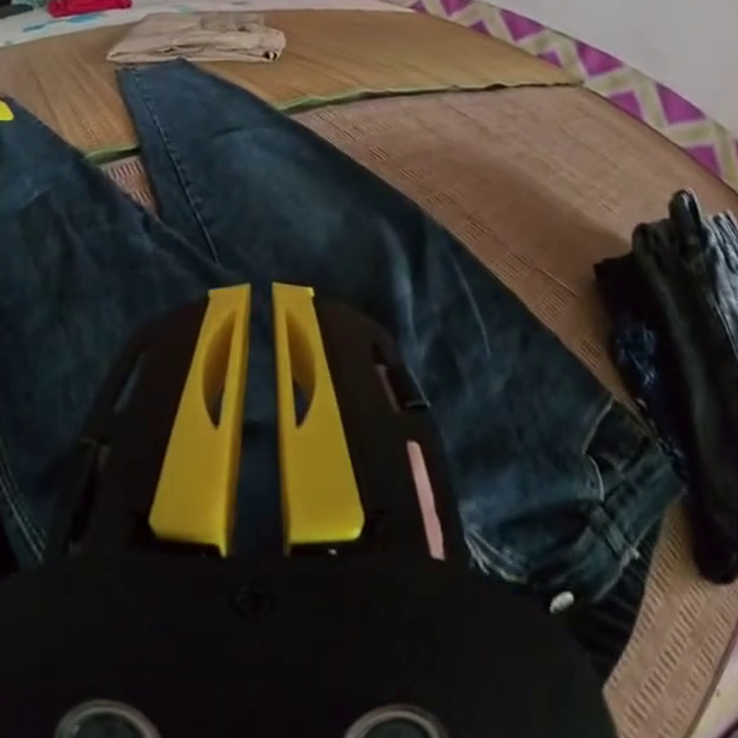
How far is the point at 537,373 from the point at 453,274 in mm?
130

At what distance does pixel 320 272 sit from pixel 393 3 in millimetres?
2286

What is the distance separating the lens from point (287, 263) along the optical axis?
1.162 feet

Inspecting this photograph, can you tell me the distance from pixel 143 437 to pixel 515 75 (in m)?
1.48

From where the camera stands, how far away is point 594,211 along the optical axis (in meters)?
0.63

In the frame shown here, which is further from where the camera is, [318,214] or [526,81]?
[526,81]

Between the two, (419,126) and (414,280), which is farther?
(419,126)

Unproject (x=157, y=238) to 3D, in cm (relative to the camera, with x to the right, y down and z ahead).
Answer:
(-20.0, -12.2, 33.1)

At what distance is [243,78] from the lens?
0.60m

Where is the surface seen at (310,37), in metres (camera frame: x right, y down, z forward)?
(-0.118, -0.932, 0.883)

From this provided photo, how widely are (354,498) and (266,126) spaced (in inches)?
22.72

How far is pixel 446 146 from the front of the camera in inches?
24.25

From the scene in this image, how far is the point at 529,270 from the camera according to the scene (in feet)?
1.53

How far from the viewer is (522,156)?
0.68 meters

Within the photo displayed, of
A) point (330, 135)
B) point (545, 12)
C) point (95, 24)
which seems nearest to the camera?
point (330, 135)

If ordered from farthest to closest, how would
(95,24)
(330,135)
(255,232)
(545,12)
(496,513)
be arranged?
(545,12) > (95,24) > (330,135) > (255,232) > (496,513)

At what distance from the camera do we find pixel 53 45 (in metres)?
0.62

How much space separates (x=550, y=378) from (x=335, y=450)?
321mm

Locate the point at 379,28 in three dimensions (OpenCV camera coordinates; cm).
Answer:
(11.0, -118.3, 111.1)

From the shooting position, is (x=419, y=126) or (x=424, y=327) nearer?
(x=424, y=327)

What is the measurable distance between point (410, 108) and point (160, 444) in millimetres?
816

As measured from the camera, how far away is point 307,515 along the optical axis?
6.7 centimetres

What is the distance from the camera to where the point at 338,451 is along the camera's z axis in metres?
0.08
